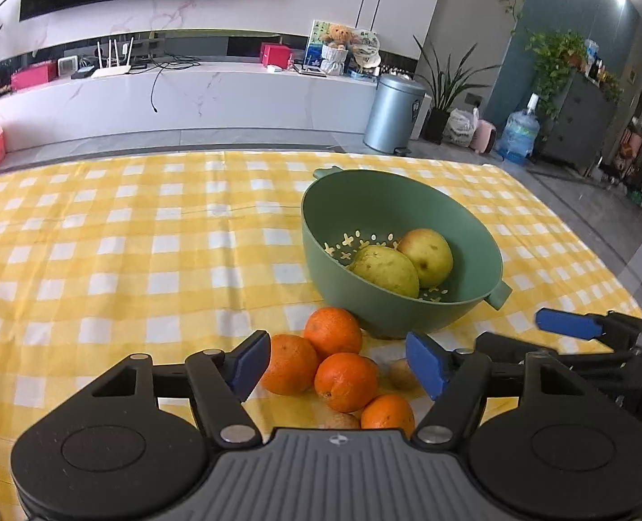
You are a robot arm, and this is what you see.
(1) What's the camera's distance to the surface at <170, 375> (metres)?
Solution: 0.09
(2) Pick the farther one: the surface at <209, 245> or the surface at <242, 11>.
Solution: surface at <242, 11>
(3) What's the range from the camera to the surface at <267, 131> (metres)?
Solution: 1.60
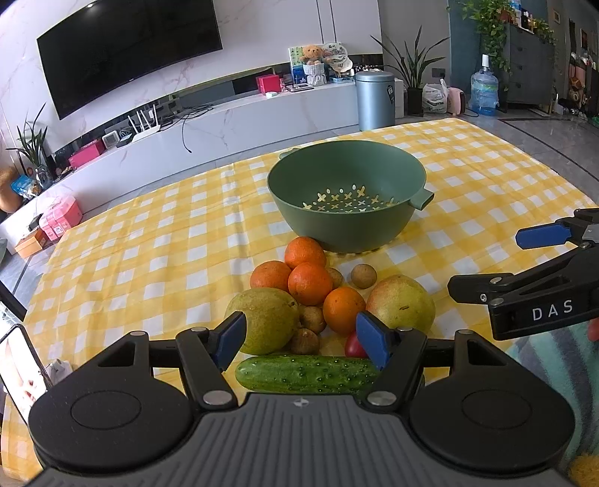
(4) What's the camera's distance to the surface at <94, 327> (metres)?
Solution: 0.30
(5) Pick the farther one: the surface at <493, 189> or the surface at <224, 102>.
Solution: surface at <224, 102>
(6) What's the range from the camera to the surface at <394, 309> (metres)?
Solution: 0.21
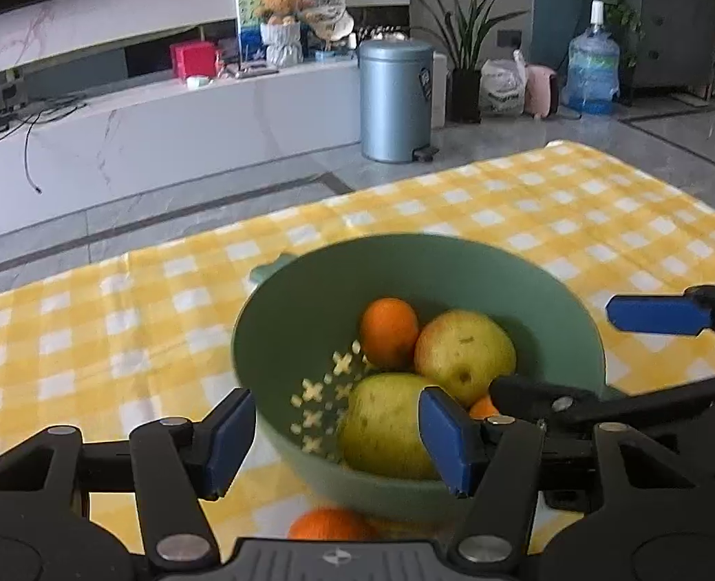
(7) What's the camera's distance to the surface at <29, 303> (metres)?
Solution: 0.41
(8) Pick the farther one: the surface at <148, 281> or the surface at <249, 458>.
Solution: surface at <148, 281>
(9) What's the range from the camera to the surface at <253, 159> (metres)?
Solution: 1.69
